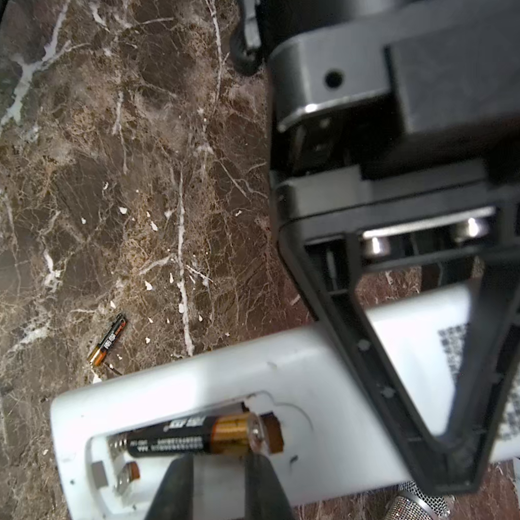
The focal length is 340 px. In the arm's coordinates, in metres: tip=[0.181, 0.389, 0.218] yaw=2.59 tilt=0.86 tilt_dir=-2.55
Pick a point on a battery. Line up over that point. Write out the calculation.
Battery: at (187, 435)
Where the gripper would land: (198, 468)
Offset right in the image ≈ -0.005 m
Offset up in the image ≈ 0.010 m
Image right, in the arm's axes = (cos(yaw), sin(yaw)) = (cos(2.59), sin(2.59)) = (-0.852, 0.524)
Image up, in the arm's axes = (-sin(yaw), cos(yaw)) = (-0.524, -0.852)
Move = offset right · image right + offset up · image up = -0.005 · (-0.852, 0.524) + 0.010 · (-0.524, -0.852) = (-0.001, -0.011) m
Target = tip + move = (0.181, 0.389) + (-0.001, -0.011) = (0.180, 0.378) m
Distance to move = √((-0.001)² + (-0.011)²) = 0.011 m
Lined up before the move (within 0.02 m)? 0.011 < 0.02, so yes
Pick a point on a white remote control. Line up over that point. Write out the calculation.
White remote control: at (261, 376)
Where the gripper would land: (198, 468)
Offset right in the image ≈ 0.014 m
Offset up in the image ≈ 0.025 m
Image right, in the arm's axes = (cos(yaw), sin(yaw)) = (cos(2.59), sin(2.59)) = (-0.852, 0.524)
Image up, in the arm's axes = (-sin(yaw), cos(yaw)) = (-0.524, -0.852)
Move = offset right · image right + offset up · image up = 0.014 · (-0.852, 0.524) + 0.025 · (-0.524, -0.852) = (-0.025, -0.014) m
Target = tip + move = (0.181, 0.389) + (-0.025, -0.014) = (0.156, 0.375) m
Distance to move = √((-0.025)² + (-0.014)²) = 0.029 m
Lined up before the move (within 0.02 m)? 0.029 ≥ 0.02, so no
